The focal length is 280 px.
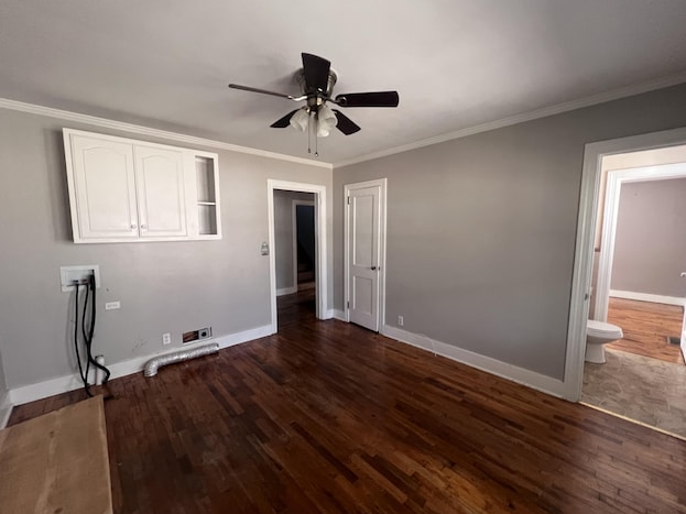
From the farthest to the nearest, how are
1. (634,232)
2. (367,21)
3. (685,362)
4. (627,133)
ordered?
(634,232) → (685,362) → (627,133) → (367,21)

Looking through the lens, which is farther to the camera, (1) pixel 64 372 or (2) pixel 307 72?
(1) pixel 64 372

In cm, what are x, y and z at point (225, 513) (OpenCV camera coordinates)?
(-64, 140, 150)

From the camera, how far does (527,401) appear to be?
8.12 ft

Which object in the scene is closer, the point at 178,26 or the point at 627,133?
the point at 178,26

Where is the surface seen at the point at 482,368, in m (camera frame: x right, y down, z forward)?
(1.53, 1.22, 3.02)

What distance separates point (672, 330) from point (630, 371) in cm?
213

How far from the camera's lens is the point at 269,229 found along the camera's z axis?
3887 millimetres

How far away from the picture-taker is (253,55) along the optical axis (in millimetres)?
1687

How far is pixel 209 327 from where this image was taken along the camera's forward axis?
349 cm

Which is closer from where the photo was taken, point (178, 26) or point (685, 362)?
point (178, 26)

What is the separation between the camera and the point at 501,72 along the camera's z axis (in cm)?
187

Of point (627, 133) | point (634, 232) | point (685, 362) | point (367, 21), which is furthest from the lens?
point (634, 232)

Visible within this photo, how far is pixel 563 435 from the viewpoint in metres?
2.06

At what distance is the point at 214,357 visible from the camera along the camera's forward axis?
3.36 m

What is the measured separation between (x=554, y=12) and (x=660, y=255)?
6633 mm

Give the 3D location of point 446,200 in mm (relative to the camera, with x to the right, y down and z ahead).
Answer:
(1197, -645, 3222)

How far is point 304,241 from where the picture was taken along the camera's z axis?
7718mm

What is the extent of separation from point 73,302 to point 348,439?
9.26 feet

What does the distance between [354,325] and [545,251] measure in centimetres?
278

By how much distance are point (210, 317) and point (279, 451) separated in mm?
2076

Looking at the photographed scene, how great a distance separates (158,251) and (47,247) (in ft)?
2.73

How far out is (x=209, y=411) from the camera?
2355mm
